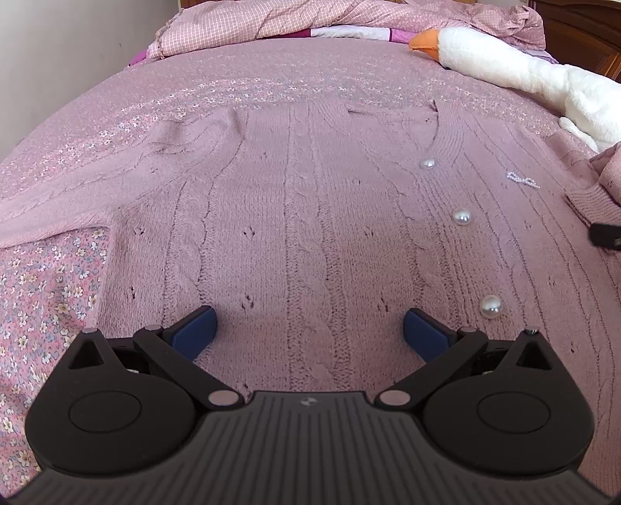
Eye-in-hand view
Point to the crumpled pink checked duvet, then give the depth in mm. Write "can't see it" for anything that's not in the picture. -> (x=310, y=19), 787 mm
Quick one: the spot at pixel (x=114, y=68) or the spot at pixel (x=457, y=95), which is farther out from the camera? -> The spot at pixel (x=114, y=68)
